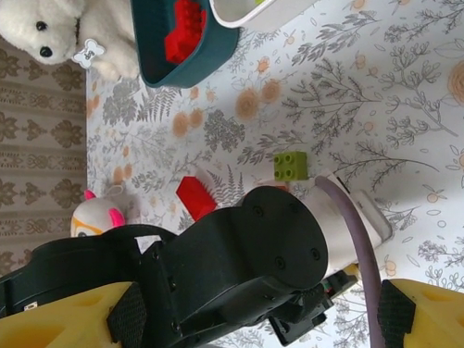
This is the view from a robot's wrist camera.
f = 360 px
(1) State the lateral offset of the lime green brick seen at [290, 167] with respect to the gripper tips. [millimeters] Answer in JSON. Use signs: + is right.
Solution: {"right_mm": 37}
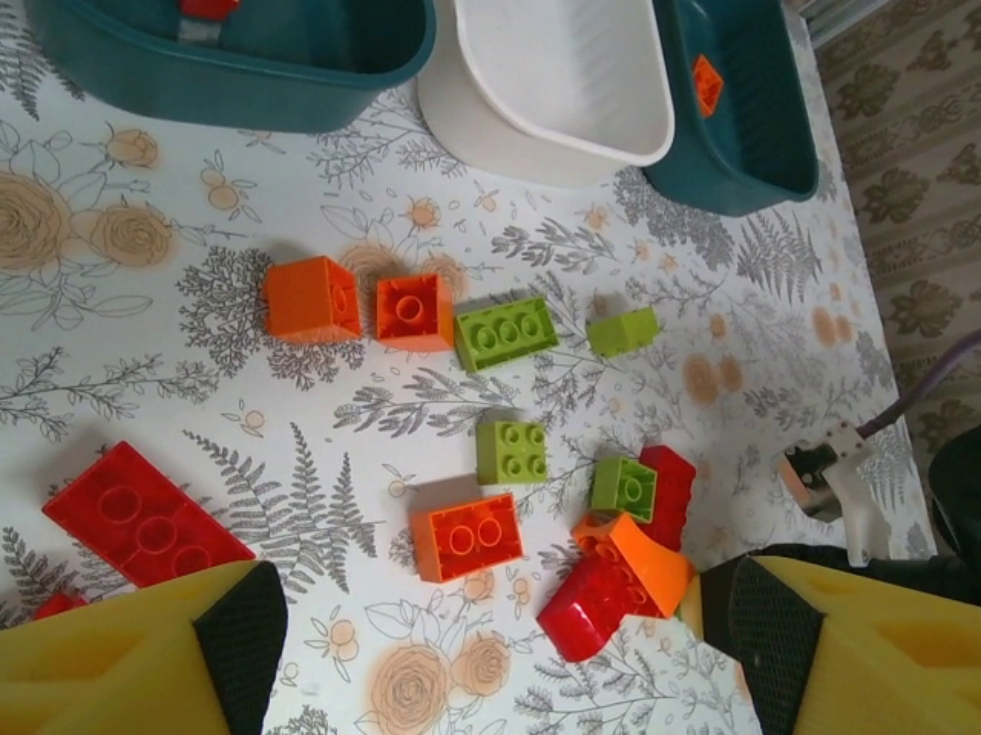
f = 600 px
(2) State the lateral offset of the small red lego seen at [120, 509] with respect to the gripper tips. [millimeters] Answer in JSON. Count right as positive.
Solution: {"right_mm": -131}
